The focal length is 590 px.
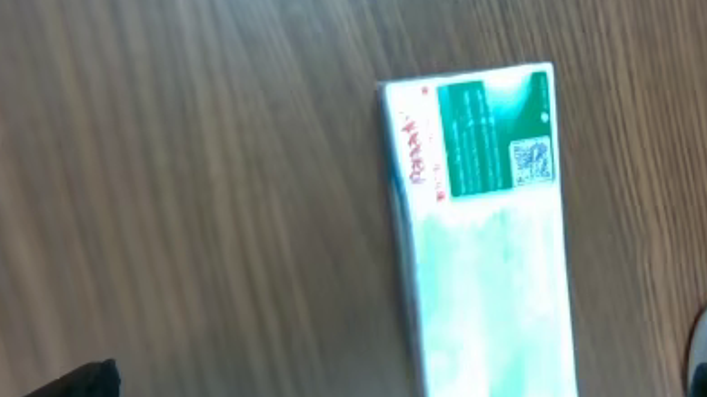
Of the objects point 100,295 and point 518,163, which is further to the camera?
point 100,295

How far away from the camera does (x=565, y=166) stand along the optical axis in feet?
0.659

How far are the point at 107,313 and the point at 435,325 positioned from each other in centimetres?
10.6

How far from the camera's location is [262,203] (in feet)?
0.643

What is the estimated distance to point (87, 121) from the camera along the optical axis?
0.617 ft

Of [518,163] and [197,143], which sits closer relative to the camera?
[518,163]

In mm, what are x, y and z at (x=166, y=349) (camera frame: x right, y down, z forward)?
(-61, 50, 201)

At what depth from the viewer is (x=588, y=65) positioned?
0.642 feet

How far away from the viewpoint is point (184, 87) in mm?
188

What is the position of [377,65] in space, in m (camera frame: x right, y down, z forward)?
(0.008, -0.043, 0.191)

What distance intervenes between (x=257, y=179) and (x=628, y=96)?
132mm

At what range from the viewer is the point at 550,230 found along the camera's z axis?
17.3cm

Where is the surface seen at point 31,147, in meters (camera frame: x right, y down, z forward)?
(-0.098, -0.016, 0.188)

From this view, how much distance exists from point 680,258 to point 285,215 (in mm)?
147

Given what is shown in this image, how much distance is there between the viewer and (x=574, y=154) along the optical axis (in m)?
0.200

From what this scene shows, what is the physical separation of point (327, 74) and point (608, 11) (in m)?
0.099

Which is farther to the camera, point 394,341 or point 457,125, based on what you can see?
point 394,341

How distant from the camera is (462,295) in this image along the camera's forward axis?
17.6 cm

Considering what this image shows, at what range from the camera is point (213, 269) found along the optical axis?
0.651 feet

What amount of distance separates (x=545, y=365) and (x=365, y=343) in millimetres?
62

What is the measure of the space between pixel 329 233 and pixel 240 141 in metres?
0.042
